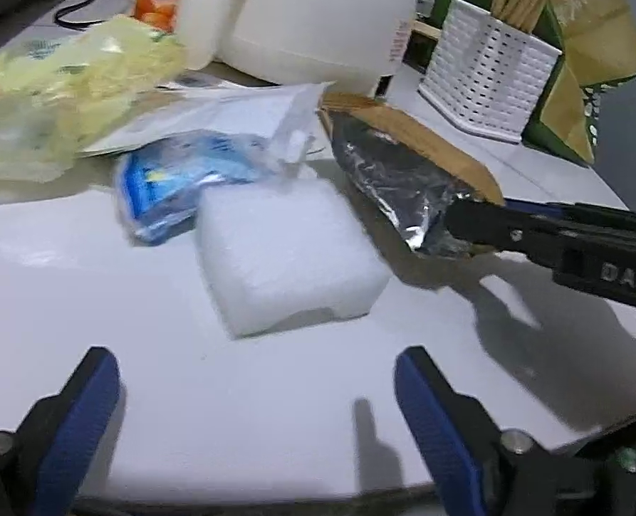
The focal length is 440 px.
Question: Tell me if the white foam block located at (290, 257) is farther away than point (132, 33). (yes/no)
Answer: No

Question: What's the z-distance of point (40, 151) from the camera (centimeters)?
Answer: Approximately 16 centimeters

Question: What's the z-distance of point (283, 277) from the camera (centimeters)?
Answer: Approximately 16 centimeters

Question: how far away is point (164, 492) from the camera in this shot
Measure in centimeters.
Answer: Approximately 11 centimeters

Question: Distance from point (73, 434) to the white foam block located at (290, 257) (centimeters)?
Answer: Approximately 10 centimeters

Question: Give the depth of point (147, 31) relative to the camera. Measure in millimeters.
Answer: Approximately 204 millimeters

